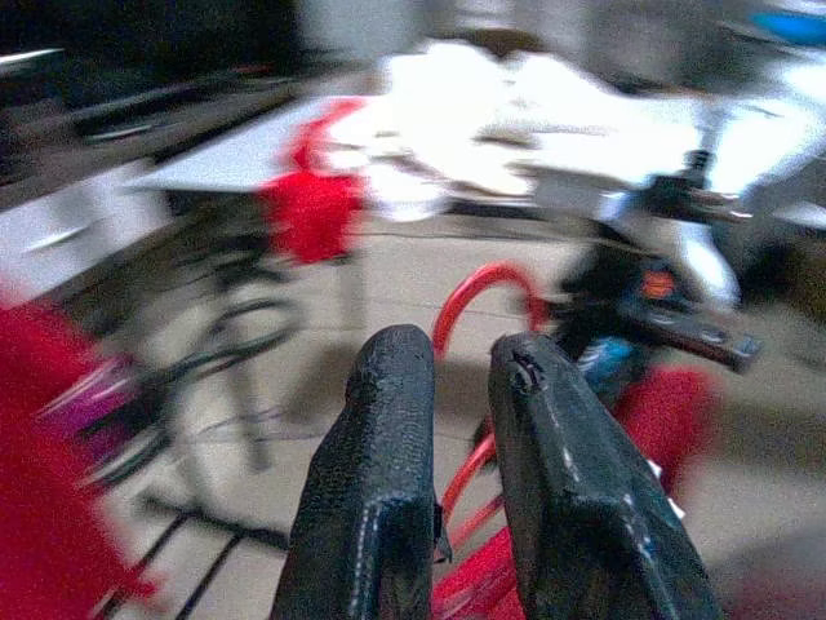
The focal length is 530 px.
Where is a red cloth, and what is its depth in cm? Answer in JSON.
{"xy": [314, 206], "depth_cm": 69.1}
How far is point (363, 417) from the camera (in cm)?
6.8
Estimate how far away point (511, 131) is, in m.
0.746
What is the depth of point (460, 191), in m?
0.692
